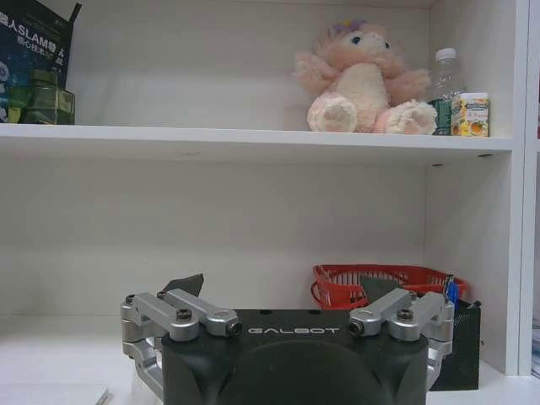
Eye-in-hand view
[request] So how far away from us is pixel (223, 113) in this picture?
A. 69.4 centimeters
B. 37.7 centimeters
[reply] A. 69.4 centimeters
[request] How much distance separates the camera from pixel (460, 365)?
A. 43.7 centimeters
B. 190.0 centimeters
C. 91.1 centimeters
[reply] A. 43.7 centimeters
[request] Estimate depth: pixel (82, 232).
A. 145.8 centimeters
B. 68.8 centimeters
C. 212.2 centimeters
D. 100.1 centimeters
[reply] B. 68.8 centimeters
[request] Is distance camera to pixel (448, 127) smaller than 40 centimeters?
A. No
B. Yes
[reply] A. No
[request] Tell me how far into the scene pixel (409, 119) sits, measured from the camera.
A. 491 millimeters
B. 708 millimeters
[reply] A. 491 millimeters
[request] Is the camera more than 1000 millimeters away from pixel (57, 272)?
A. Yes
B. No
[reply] B. No
